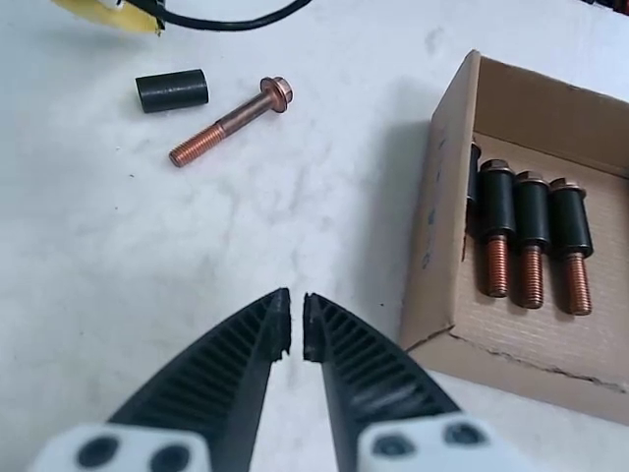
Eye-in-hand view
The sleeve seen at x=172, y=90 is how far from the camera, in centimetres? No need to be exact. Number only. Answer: 24
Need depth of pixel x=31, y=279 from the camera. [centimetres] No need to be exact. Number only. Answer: 19
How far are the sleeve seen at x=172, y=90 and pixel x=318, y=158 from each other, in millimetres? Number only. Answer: 88
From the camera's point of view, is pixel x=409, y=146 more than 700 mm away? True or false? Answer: False.
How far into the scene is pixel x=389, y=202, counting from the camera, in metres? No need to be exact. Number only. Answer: 0.25
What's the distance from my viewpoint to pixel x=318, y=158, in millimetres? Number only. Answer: 254
